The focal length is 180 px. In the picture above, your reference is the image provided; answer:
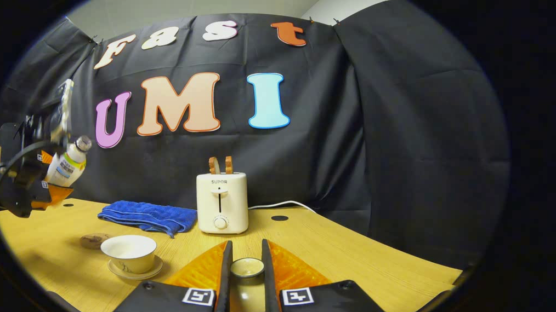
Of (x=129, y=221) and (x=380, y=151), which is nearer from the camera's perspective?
(x=129, y=221)

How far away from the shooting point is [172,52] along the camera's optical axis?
68.8 centimetres

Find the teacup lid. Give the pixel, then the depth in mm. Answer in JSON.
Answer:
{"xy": [247, 279], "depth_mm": 91}

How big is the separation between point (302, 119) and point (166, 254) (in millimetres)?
704

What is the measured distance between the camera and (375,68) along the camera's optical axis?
64.2 centimetres

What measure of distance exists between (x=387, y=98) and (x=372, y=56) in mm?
296

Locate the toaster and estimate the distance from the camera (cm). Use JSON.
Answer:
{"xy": [222, 202], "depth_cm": 39.4}

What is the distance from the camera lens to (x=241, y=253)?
29.7 centimetres

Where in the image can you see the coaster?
[94, 240]

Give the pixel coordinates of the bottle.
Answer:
(67, 165)

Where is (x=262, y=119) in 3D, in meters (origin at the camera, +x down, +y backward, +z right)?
(-0.180, -0.741, -0.063)

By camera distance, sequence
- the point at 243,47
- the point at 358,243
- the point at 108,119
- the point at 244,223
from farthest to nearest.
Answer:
the point at 243,47, the point at 108,119, the point at 244,223, the point at 358,243

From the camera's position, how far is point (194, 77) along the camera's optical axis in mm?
706

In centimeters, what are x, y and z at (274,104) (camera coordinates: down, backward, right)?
(-25.7, -75.4, -1.0)

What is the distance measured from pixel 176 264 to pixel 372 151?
2.521ft

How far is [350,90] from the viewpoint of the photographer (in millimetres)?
757

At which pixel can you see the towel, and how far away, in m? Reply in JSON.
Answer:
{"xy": [147, 217], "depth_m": 0.372}

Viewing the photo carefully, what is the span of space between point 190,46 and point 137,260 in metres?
1.095

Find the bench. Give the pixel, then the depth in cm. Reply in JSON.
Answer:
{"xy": [336, 260], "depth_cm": 25.0}

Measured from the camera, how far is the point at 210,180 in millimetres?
396

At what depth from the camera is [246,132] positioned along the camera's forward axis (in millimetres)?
736

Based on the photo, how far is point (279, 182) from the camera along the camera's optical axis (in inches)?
27.82

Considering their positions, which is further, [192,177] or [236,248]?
[192,177]
